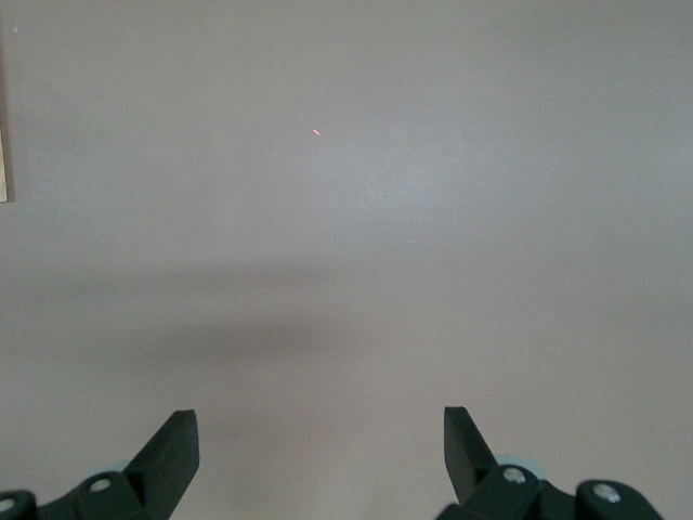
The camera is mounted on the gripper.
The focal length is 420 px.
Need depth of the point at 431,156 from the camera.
Depth: 572 mm.

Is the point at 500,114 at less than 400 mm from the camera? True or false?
False.

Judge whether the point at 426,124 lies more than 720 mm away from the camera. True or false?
False.

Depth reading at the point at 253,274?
The point at 253,274 sits about 581 mm away.

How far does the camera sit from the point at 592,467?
Roughly 636 mm from the viewpoint.

